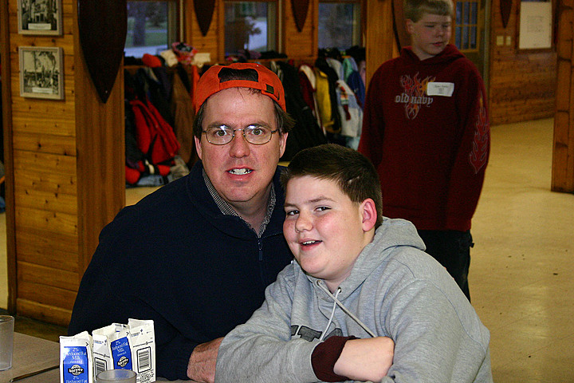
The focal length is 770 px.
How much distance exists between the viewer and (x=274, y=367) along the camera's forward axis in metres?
1.61

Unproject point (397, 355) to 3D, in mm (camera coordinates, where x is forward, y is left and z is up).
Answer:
(1509, -216, -321)

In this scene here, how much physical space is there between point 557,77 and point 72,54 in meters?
5.43

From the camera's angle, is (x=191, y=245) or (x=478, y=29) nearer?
(x=191, y=245)

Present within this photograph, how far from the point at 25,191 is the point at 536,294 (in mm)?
3067

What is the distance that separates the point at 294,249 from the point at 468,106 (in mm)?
1755

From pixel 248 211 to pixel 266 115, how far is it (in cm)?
26

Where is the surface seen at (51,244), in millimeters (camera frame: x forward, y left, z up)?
(4250, 1301, -293)

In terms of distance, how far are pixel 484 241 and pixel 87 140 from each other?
10.8ft

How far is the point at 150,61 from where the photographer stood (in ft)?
25.9

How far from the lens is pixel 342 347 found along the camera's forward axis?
1.55 m

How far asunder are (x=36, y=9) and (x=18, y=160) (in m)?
0.85

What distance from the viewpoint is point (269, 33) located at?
10227mm

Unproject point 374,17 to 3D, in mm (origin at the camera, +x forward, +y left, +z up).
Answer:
(4938, -560, 1112)

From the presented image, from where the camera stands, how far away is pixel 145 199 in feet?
6.75

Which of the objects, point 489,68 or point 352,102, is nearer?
point 352,102

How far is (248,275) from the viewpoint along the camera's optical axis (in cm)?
198

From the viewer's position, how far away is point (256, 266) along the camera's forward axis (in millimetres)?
1993

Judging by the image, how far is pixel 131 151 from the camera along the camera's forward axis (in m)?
7.50

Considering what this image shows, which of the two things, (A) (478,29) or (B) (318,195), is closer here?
(B) (318,195)

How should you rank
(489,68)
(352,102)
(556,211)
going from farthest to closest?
(489,68)
(352,102)
(556,211)

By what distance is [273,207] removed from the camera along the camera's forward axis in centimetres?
210

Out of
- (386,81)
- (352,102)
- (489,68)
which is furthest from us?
(489,68)
